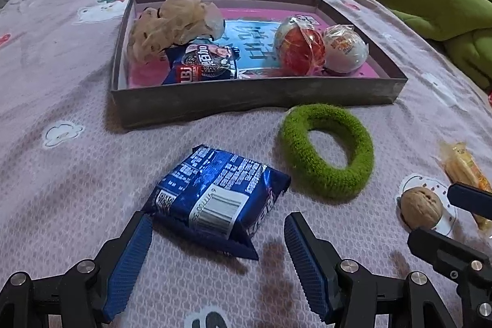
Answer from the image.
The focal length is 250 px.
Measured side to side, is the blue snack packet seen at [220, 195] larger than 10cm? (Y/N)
N

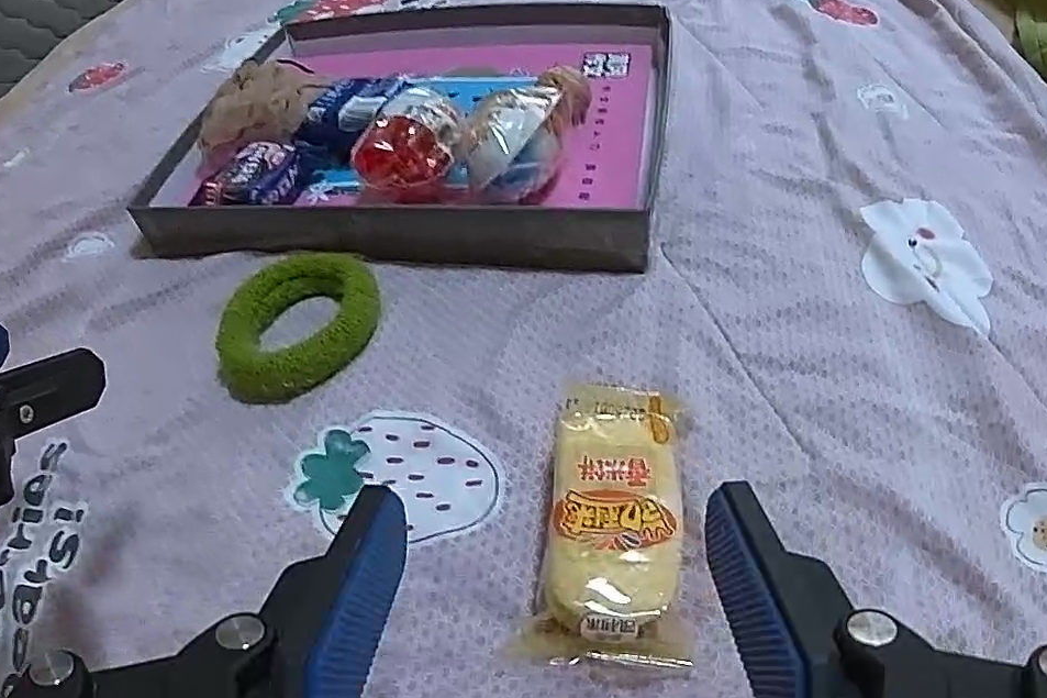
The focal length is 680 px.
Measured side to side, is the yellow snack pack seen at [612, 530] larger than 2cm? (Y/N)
Y

